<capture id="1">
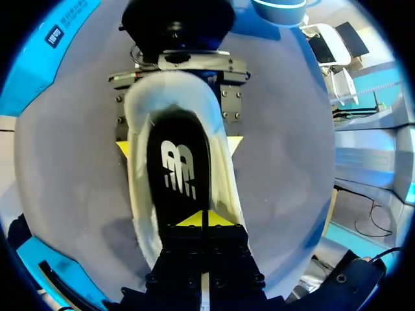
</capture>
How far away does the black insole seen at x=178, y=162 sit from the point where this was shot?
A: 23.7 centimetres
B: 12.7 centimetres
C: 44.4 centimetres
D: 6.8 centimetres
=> B: 12.7 centimetres
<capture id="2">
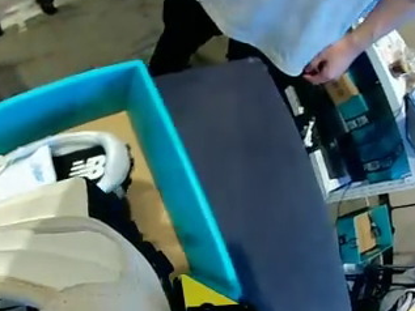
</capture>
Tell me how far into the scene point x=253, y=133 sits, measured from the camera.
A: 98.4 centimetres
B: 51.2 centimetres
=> B: 51.2 centimetres
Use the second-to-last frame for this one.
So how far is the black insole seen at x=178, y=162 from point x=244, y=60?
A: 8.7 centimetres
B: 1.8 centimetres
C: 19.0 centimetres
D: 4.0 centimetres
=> C: 19.0 centimetres
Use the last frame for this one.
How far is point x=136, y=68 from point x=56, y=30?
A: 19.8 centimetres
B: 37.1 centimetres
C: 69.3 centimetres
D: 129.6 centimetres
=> D: 129.6 centimetres
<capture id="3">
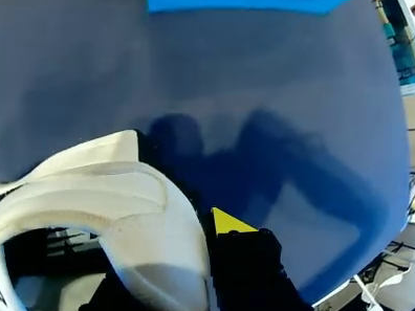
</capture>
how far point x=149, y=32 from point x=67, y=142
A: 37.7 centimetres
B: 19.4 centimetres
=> B: 19.4 centimetres
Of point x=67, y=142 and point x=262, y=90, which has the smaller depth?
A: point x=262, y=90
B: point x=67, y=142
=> B: point x=67, y=142
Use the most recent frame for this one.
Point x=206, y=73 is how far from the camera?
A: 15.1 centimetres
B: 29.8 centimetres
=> B: 29.8 centimetres
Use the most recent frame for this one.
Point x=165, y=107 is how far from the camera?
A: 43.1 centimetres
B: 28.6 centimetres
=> B: 28.6 centimetres
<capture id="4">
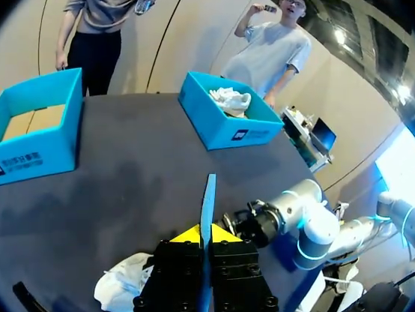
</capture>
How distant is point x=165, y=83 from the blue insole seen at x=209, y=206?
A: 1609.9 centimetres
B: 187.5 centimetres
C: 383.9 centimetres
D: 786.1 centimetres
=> B: 187.5 centimetres
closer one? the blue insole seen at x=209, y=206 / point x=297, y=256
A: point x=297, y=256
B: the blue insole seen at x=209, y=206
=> B: the blue insole seen at x=209, y=206
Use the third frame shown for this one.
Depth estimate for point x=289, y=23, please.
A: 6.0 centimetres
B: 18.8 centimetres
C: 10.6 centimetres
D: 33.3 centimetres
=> D: 33.3 centimetres
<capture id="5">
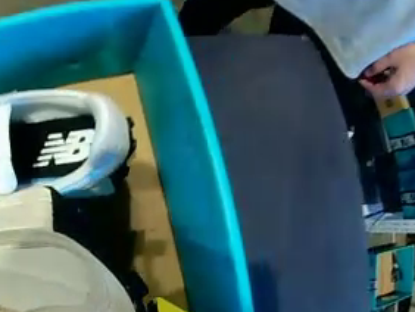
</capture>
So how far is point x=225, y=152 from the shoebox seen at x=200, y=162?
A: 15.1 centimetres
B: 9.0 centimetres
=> A: 15.1 centimetres
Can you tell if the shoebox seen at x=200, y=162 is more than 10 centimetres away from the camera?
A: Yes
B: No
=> A: Yes
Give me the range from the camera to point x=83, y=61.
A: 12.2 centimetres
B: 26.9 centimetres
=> B: 26.9 centimetres
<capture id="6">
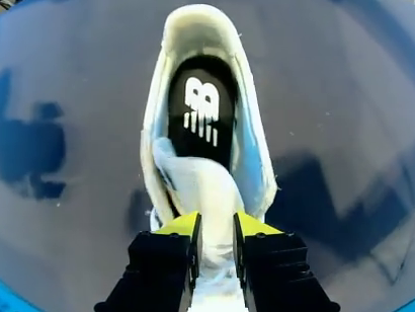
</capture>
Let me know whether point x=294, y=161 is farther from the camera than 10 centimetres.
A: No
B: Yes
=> B: Yes
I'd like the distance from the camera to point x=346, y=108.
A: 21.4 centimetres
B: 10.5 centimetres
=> A: 21.4 centimetres
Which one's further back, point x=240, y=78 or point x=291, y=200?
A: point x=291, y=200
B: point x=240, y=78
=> A: point x=291, y=200
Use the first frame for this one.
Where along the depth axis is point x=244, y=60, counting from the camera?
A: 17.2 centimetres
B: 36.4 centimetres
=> A: 17.2 centimetres
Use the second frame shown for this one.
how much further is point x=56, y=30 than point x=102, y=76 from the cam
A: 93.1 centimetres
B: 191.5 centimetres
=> A: 93.1 centimetres
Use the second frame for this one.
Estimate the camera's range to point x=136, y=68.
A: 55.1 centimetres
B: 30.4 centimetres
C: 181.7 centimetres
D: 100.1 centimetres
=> B: 30.4 centimetres
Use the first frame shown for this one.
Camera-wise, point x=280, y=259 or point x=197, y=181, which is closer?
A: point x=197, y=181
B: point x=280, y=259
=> A: point x=197, y=181
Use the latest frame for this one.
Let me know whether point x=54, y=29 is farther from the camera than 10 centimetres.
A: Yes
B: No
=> A: Yes
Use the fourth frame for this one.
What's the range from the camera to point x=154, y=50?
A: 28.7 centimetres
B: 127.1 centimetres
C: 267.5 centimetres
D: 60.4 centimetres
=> B: 127.1 centimetres
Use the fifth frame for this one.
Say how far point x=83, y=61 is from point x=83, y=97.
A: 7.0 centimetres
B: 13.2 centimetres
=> A: 7.0 centimetres
